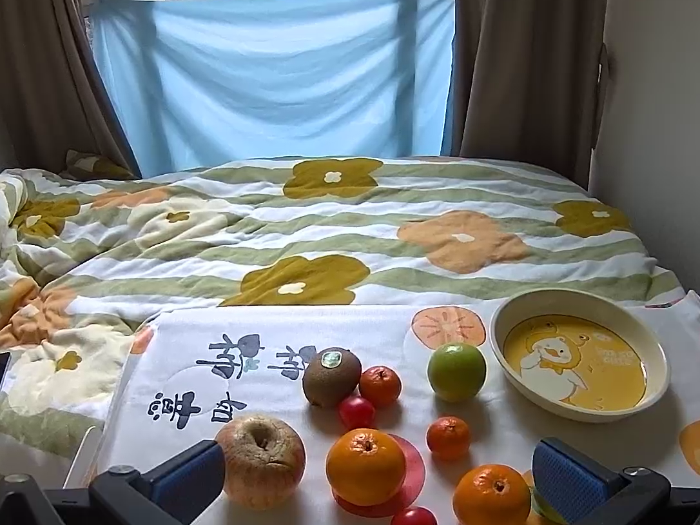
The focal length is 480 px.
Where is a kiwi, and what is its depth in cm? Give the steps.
Position in the image: (330, 377)
Edges: (310, 402), (350, 352)
Size in pixels = sqrt((350 - 310)^2 + (402 - 352)^2) = 64 px
Physical size ≈ 5.9 cm
Depth = focal length * physical size / size in pixels = 480 * 5.9 / 64 = 44.2 cm
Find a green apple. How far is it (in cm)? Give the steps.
Position in the image: (456, 369)
Edges: (456, 342), (456, 401)
Size in pixels = 401 - 342 = 59 px
Physical size ≈ 5.3 cm
Depth = focal length * physical size / size in pixels = 480 * 5.3 / 59 = 43.1 cm
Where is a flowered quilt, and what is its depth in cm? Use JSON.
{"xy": [51, 269], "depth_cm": 95.4}
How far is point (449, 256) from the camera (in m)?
0.998
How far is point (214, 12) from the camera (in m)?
1.311
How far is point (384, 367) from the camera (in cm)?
43.7
